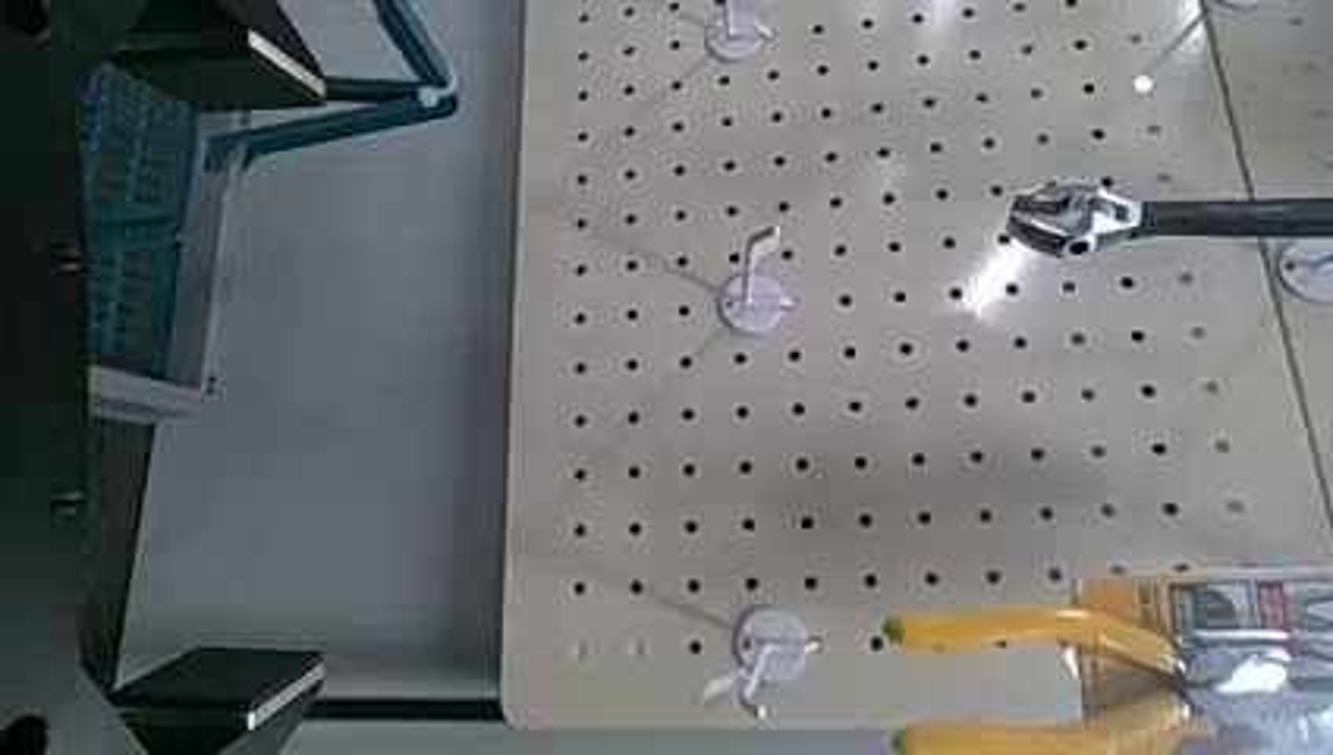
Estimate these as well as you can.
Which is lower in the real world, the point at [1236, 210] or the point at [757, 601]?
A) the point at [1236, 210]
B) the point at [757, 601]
B)

